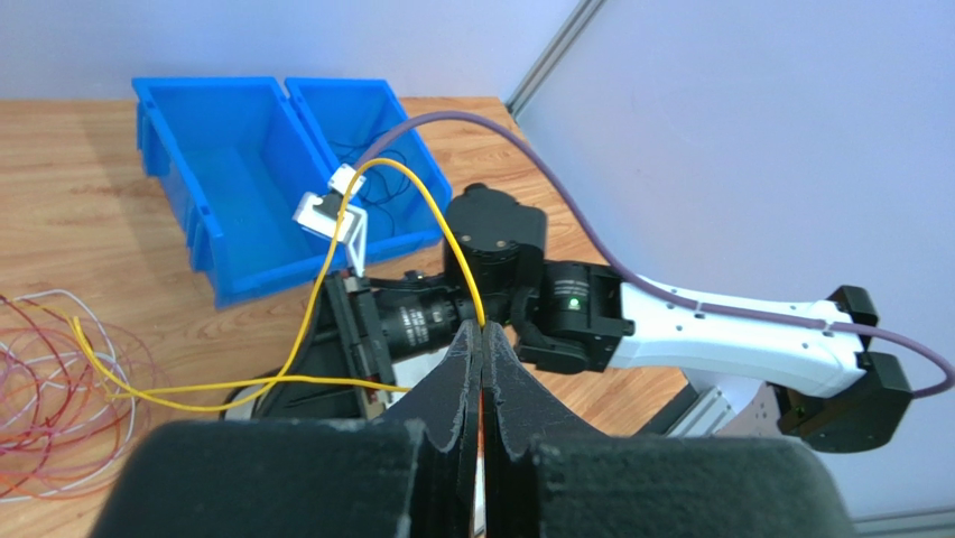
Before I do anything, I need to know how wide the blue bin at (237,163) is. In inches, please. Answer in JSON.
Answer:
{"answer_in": 6.7}
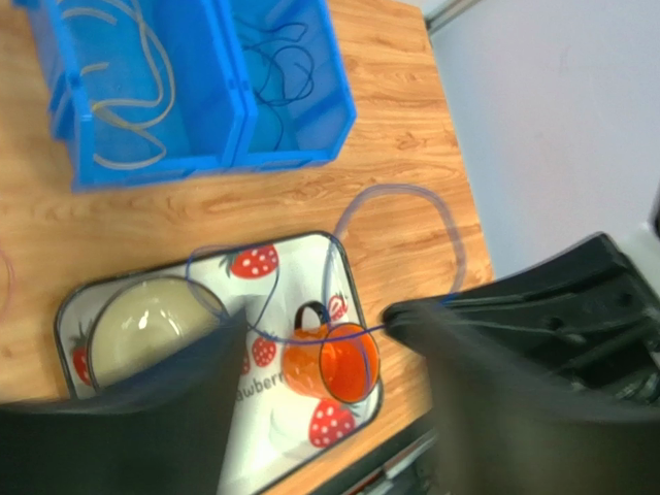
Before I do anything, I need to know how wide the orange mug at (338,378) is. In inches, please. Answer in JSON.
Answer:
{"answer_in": 4.2}
